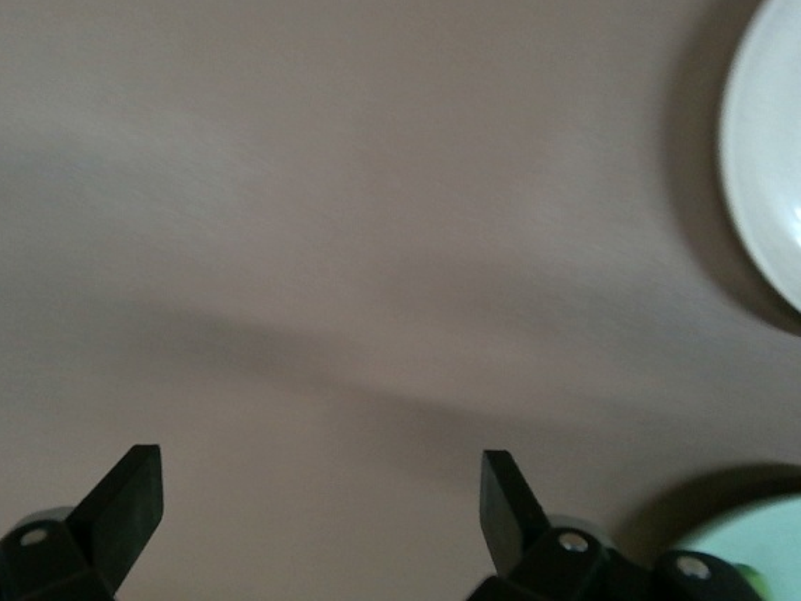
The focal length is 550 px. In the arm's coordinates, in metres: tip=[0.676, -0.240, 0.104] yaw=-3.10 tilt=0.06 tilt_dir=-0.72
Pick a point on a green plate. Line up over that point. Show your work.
Green plate: pixel (745, 545)
Going straight down, the gripper lands at: (346, 386)
Error right in the picture ≈ 0.189 m
Error up in the picture ≈ -0.077 m
Picture right, in the arm's axes = (cos(yaw), sin(yaw)) = (cos(-3.10), sin(-3.10)) = (-0.999, -0.042)
Picture up, in the arm's axes = (-sin(yaw), cos(yaw)) = (0.042, -0.999)
Move = error right · picture right + error up · picture up = 0.189 · (-0.999, -0.042) + (-0.077) · (0.042, -0.999) = (-0.192, 0.069) m
Goal = tip + move = (0.676, -0.240) + (-0.192, 0.069) = (0.484, -0.171) m
Length of the move = √((-0.192)² + 0.069²) = 0.204 m
Lined up already (within 0.02 m)? 0.204 ≥ 0.02, so no
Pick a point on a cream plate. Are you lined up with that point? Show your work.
Cream plate: pixel (766, 153)
Going straight down, the gripper lands at: (346, 386)
Error right in the picture ≈ 0.196 m
Error up in the picture ≈ 0.107 m
Picture right, in the arm's axes = (cos(yaw), sin(yaw)) = (cos(-3.10), sin(-3.10)) = (-0.999, -0.042)
Picture up, in the arm's axes = (-sin(yaw), cos(yaw)) = (0.042, -0.999)
Move = error right · picture right + error up · picture up = 0.196 · (-0.999, -0.042) + 0.107 · (0.042, -0.999) = (-0.191, -0.115) m
Goal = tip + move = (0.676, -0.240) + (-0.191, -0.115) = (0.485, -0.355) m
Length of the move = √((-0.191)² + (-0.115)²) = 0.223 m
Lined up (within 0.02 m)? 0.223 ≥ 0.02, so no
